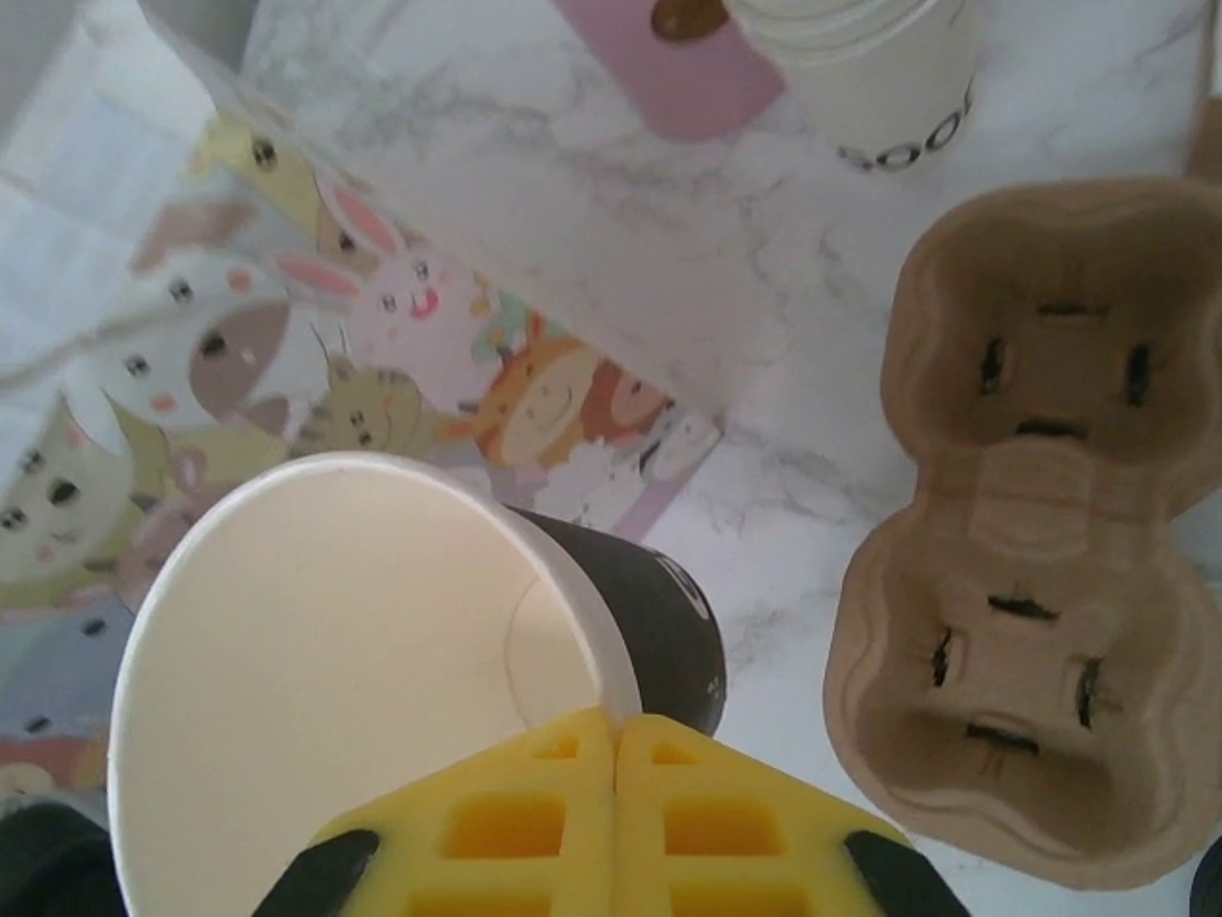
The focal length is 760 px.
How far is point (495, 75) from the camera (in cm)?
52.5
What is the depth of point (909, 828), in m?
0.231
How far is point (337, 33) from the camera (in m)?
0.642
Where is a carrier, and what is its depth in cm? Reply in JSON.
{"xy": [1041, 535], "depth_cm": 22.8}
